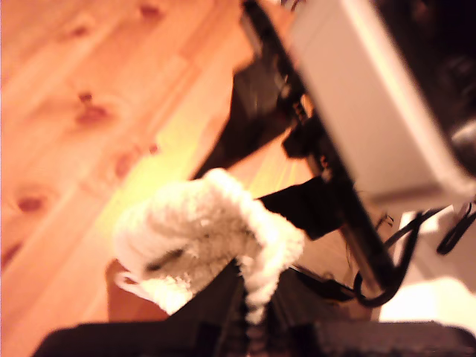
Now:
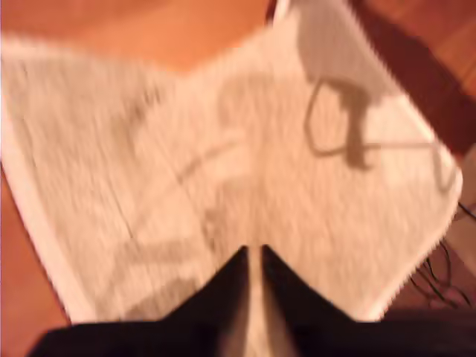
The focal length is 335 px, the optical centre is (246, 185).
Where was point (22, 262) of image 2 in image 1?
out of view
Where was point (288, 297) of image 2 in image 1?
on the gripper
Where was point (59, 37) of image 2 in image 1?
[25, 310]
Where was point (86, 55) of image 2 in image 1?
[42, 312]
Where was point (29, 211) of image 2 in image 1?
out of view
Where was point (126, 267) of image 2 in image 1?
out of view
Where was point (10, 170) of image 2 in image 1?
out of view
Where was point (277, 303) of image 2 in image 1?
on the gripper
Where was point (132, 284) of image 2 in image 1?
out of view
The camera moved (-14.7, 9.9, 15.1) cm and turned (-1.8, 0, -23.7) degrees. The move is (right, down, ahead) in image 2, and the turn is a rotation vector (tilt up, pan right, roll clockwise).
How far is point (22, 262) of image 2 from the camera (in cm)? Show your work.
Same point in image 1: out of view, so can't triangulate
Estimated depth ~ 16.2 cm
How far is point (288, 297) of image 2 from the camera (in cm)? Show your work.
Same point in image 1: it moves with the camera, so can't triangulate
Estimated depth ~ 9.0 cm
